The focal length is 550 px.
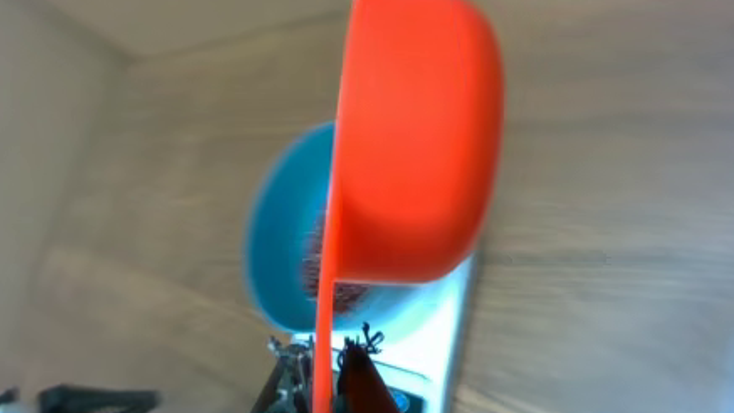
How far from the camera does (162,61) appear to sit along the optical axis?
95.7 centimetres

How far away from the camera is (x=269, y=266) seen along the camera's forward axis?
45.9 cm

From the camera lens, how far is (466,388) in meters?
0.410

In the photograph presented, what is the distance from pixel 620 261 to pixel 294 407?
35.1 centimetres

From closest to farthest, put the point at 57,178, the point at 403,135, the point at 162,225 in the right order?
the point at 403,135 < the point at 162,225 < the point at 57,178

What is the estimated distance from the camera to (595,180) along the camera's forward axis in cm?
40.0

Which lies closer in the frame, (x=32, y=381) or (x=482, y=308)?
(x=482, y=308)

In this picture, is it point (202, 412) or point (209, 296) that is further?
point (209, 296)

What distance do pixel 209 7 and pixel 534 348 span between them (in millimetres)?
626

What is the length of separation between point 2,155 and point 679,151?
1.000 m

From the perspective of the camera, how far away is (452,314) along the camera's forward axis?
41.1cm

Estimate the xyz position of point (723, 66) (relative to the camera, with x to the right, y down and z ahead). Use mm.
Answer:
(239, -95, 372)

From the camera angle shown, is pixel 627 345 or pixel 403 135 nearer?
pixel 403 135

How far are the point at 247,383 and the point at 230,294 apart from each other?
0.106 metres

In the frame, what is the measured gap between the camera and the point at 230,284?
61.8 centimetres

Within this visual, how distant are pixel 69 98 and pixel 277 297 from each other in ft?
2.503

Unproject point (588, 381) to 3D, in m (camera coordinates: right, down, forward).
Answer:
(0.141, 0.111, 0.361)

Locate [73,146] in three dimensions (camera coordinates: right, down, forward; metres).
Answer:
(-0.554, -0.112, 0.991)

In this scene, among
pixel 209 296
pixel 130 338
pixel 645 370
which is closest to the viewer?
pixel 645 370

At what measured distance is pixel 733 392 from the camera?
1.035ft

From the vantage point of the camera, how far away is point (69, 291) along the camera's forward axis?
866 millimetres

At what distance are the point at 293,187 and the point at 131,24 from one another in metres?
0.596

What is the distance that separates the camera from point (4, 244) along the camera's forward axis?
3.043 feet
